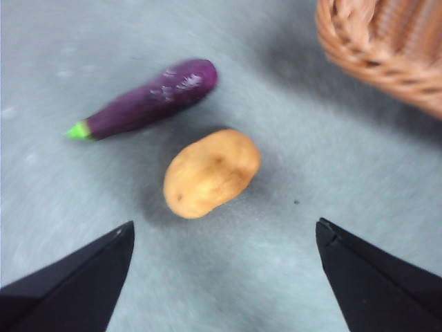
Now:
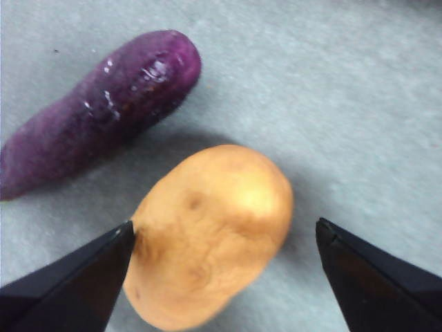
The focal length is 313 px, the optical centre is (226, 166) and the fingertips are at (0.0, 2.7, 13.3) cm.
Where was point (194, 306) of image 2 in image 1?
[208, 206]
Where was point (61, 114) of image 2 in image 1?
[137, 94]
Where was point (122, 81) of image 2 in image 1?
[174, 82]
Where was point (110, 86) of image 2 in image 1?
[166, 83]
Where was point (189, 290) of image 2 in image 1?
[211, 198]
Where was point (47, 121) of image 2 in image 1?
[129, 97]
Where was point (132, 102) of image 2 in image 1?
[177, 94]
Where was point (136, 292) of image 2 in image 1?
[178, 196]
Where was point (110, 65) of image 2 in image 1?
[167, 72]
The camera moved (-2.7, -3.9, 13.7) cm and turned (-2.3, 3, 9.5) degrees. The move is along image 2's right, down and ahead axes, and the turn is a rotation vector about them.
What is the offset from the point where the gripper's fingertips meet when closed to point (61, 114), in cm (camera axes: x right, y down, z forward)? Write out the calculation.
Same point in image 1: (137, 94)
Lens distortion: small
Without the rotation = (137, 94) rotated by (2.3, -3, -9.5) degrees = (106, 97)
Parallax in x = 106 - 61 = 45 px
Pixels from centre = 106 - 226 = -120 px
Depth = (focal length · move right - pixels from centre · move ahead) / parallax = (313 · (-2.7) - (-120) · 13.7) / 45 = (-845.1 - (-1644)) / 45 = 798.9 / 45 = 17.8 cm
Right of the camera = (x - centre x) · depth / focal length = (61 - 226) · 17.8 / 313 = -9.4 cm
Down from the camera = (y - centre y) · depth / focal length = (114 - 166) · 17.8 / 313 = -3.0 cm
Offset = (right, down, depth) - fingertips = (-9.4, -3.0, 17.8) - (0.0, 2.7, 13.3) = (-9.4, -5.7, 4.5) cm
Between the fingers? no
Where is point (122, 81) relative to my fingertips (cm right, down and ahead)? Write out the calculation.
Same point in image 1: (174, 82)
Lens distortion: small, but the parallax is too slight for a reliable depth
Depth ≈ 16.6 cm
Right of the camera = (x - centre x) · depth / focal length = (122 - 226) · 16.6 / 313 = -5.5 cm
Down from the camera = (y - centre y) · depth / focal length = (81 - 166) · 16.6 / 313 = -4.5 cm
Offset = (right, down, depth) - fingertips = (-5.5, -4.5, 16.6) - (0.0, 2.7, 13.3) = (-5.5, -7.2, 3.3) cm
Between the fingers? no
